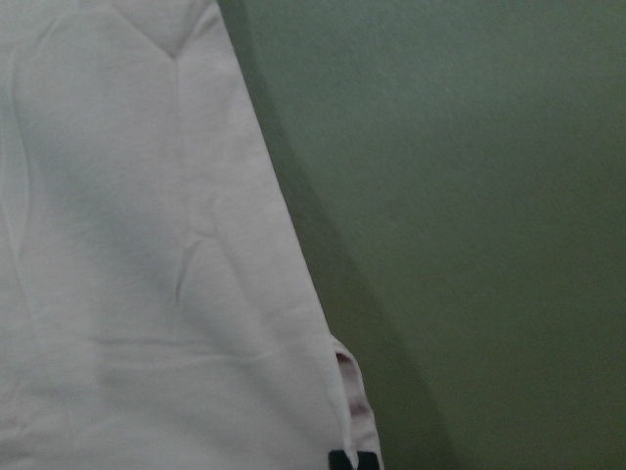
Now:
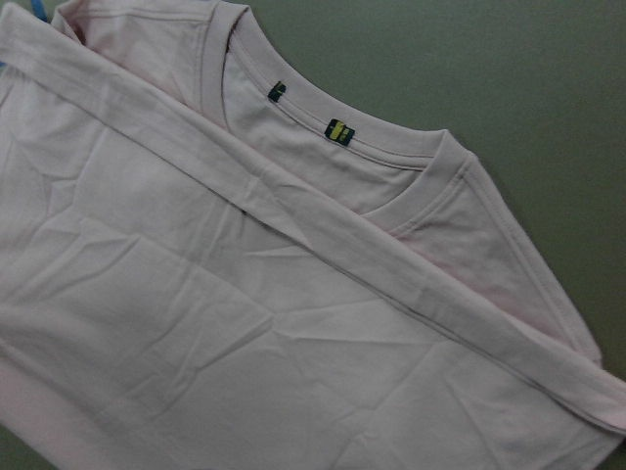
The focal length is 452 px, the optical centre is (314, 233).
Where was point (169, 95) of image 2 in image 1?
out of view
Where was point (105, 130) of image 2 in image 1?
out of view
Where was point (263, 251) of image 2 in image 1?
out of view
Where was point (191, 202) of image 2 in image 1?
out of view
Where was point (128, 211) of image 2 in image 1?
out of view
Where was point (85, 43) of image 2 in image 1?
out of view
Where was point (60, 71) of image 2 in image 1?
out of view
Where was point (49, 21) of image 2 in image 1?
out of view
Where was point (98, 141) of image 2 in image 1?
out of view
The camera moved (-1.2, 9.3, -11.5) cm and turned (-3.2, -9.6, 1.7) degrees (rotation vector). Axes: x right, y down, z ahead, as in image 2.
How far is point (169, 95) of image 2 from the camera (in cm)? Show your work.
Match in image 1: out of view, so can't triangulate
Depth ≈ 31.7 cm
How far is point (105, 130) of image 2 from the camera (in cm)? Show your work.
Match in image 1: out of view, so can't triangulate
Depth ≈ 33.7 cm
